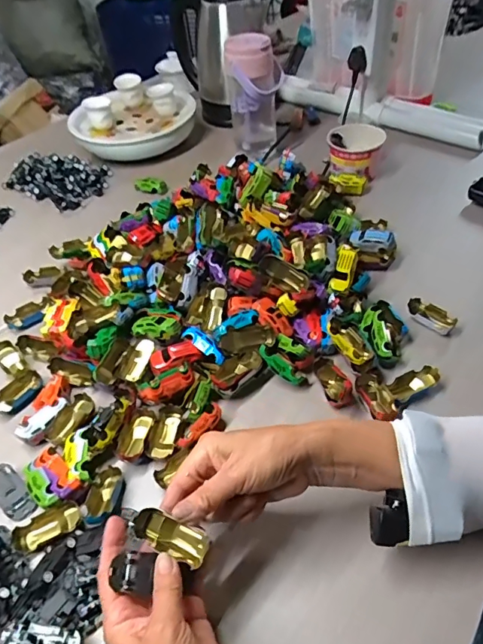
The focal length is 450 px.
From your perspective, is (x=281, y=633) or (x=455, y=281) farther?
(x=455, y=281)

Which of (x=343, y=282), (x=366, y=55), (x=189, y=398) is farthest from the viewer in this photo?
(x=366, y=55)

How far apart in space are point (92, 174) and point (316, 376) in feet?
2.02

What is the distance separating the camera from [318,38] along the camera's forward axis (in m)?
1.01

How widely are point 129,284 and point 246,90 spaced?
0.42 metres

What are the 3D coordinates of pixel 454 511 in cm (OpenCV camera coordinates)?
(17.2, 15.3, 33.6)

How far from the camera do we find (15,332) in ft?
2.11

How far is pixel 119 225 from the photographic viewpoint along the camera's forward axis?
0.74m

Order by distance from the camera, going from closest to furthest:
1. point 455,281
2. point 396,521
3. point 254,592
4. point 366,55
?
point 396,521 → point 254,592 → point 455,281 → point 366,55

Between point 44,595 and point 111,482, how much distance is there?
0.12 m

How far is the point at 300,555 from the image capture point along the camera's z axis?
1.269 ft

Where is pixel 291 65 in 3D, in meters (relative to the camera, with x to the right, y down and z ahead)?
(0.118, -0.559, 1.127)

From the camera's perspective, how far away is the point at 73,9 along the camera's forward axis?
7.232ft

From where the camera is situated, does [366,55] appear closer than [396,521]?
No

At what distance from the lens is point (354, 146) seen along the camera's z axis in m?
0.84

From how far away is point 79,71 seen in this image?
87.15 inches

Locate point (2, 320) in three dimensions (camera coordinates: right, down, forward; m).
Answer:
(-0.330, 0.005, 0.664)

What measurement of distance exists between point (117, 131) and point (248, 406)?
0.70 m

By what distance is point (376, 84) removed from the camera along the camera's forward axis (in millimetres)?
894

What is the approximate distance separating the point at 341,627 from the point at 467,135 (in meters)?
0.80

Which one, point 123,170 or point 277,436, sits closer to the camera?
point 277,436

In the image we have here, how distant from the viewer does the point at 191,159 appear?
0.99 metres

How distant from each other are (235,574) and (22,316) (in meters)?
0.47
